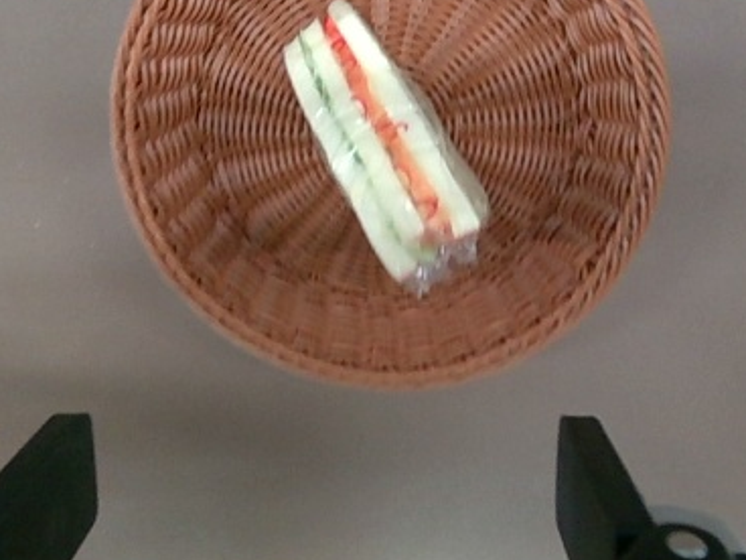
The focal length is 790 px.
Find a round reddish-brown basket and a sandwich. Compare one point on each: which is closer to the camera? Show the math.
Round reddish-brown basket: at (203, 82), depth ≈ 44.9 cm
Sandwich: at (388, 153), depth ≈ 37.1 cm
Comparison: 37.1 < 44.9
Closer to the camera: sandwich
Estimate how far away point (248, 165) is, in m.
0.463
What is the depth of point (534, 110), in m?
0.444
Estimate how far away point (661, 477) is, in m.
0.529
